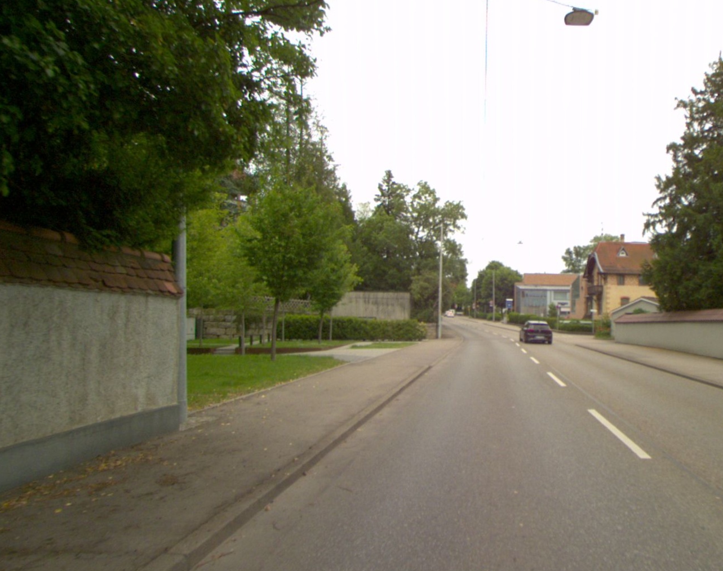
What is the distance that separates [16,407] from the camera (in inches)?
197

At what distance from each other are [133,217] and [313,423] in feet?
13.0

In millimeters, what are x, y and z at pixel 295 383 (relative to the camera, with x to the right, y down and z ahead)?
(-1363, 2330, 12764)

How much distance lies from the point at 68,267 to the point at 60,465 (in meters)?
1.82

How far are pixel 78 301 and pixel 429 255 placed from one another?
57.4 metres

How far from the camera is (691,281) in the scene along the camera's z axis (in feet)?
70.7

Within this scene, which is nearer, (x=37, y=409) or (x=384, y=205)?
(x=37, y=409)

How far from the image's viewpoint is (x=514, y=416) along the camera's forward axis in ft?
27.1

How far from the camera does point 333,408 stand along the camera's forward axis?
9336 mm

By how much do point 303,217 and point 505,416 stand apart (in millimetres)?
10919

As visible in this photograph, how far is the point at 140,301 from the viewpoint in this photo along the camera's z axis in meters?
6.41

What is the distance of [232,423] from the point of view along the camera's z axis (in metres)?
8.18

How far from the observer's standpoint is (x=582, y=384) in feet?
38.8

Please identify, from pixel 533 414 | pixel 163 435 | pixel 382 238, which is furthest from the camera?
pixel 382 238

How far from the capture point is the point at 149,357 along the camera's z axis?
21.7ft

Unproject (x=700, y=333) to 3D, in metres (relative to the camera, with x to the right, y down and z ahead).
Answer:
(13.51, 1.81, 17.83)

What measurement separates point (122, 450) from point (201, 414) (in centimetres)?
274

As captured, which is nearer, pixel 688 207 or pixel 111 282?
pixel 111 282

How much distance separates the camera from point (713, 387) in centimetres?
1053

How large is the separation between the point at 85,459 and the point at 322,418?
348 centimetres

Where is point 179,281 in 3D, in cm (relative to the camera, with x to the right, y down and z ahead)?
(-226, -2, 765)

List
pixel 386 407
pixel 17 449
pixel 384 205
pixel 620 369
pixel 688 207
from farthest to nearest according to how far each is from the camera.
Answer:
1. pixel 384 205
2. pixel 688 207
3. pixel 620 369
4. pixel 386 407
5. pixel 17 449

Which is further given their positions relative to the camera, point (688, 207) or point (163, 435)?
point (688, 207)
